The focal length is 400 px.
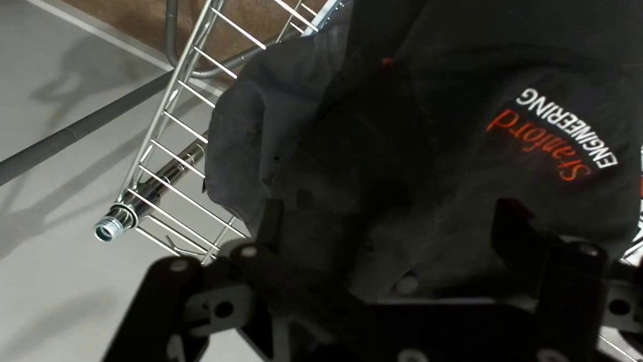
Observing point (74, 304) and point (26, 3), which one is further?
point (26, 3)

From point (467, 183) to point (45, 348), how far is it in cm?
61.7

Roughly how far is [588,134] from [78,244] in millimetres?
748

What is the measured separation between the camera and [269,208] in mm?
147

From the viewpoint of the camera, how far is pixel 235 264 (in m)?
0.111

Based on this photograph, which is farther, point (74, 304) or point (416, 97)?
point (74, 304)

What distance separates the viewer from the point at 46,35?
3.769 ft

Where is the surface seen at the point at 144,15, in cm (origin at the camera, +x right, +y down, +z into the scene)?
(-57.6, -53.8, 128.1)

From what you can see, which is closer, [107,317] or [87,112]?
[107,317]

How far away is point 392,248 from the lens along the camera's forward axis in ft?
0.615

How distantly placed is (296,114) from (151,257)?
596 mm

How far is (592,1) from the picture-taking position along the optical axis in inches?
6.13

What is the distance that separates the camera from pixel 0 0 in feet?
3.910

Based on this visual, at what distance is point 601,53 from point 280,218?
14.6 cm

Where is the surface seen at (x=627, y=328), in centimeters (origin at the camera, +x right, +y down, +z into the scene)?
(8.9, 4.3, 11.6)

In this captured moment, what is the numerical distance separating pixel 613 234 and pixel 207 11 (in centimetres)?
26.5

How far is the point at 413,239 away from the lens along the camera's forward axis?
18.4 centimetres

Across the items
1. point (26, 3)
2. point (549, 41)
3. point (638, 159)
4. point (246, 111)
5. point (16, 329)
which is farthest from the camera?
point (26, 3)

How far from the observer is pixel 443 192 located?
0.585 ft

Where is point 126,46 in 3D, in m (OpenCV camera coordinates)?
(-0.639, -0.440, 1.287)

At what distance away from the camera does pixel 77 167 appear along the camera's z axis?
80.8 cm

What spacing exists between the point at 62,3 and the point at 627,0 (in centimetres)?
159.8

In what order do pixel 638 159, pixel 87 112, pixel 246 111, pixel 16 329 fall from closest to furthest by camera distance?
pixel 638 159 → pixel 246 111 → pixel 16 329 → pixel 87 112
